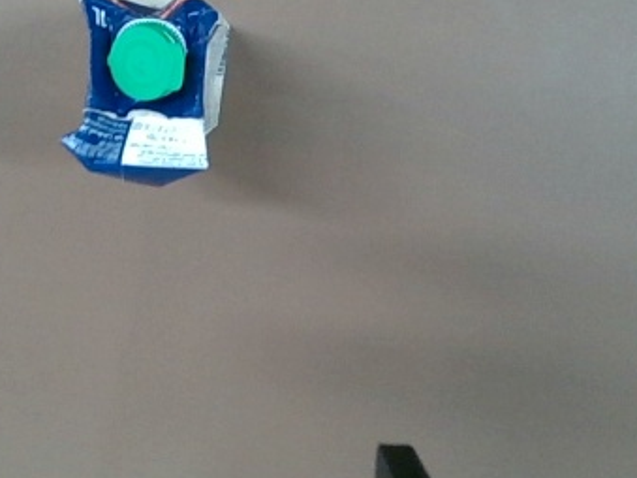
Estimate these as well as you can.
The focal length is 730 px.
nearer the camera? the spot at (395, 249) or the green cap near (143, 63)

The green cap near (143, 63) is closer to the camera.

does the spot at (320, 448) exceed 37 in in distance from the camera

No.

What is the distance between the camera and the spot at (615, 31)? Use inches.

I'd estimate 19.9 in.

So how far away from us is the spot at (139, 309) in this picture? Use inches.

Depth: 20.4 in.

